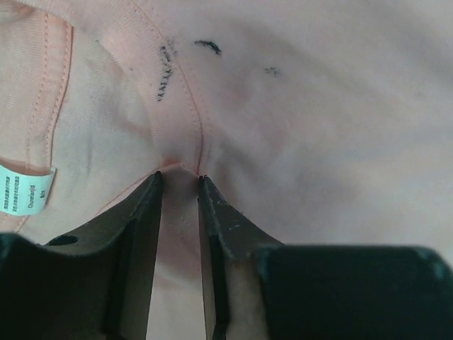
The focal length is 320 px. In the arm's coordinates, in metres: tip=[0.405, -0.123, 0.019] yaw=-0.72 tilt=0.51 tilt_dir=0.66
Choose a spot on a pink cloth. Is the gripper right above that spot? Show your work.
Pink cloth: pixel (285, 72)
Going straight down, the gripper lands at: (179, 180)
Gap right in the image ≈ 0.045 m
Gap up in the image ≈ 0.050 m
Image right, in the arm's axes = (cos(yaw), sin(yaw)) = (cos(-0.72), sin(-0.72)) = (0.752, -0.659)
Image up, in the arm's axes = (-sin(yaw), cos(yaw)) = (0.659, 0.752)
Move = gap right · image right + gap up · image up = 0.045 · (0.752, -0.659) + 0.050 · (0.659, 0.752) = (0.067, 0.008) m
Target = tip + move = (0.405, -0.123) + (0.067, 0.008) = (0.472, -0.115) m
Length of the move = √(0.067² + 0.008²) = 0.067 m
Lined up (within 0.02 m)? 0.067 ≥ 0.02, so no
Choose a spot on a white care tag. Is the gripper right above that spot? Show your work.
White care tag: pixel (18, 195)
Going straight down, the gripper lands at: (179, 180)
Gap right in the image ≈ -0.072 m
Gap up in the image ≈ -0.002 m
Image right, in the arm's axes = (cos(yaw), sin(yaw)) = (cos(-0.72), sin(-0.72)) = (0.752, -0.659)
Image up, in the arm's axes = (-sin(yaw), cos(yaw)) = (0.659, 0.752)
Move = gap right · image right + gap up · image up = -0.072 · (0.752, -0.659) + (-0.002) · (0.659, 0.752) = (-0.055, 0.046) m
Target = tip + move = (0.405, -0.123) + (-0.055, 0.046) = (0.350, -0.077) m
Length of the move = √((-0.055)² + 0.046²) = 0.072 m
Lined up (within 0.02 m)? 0.072 ≥ 0.02, so no
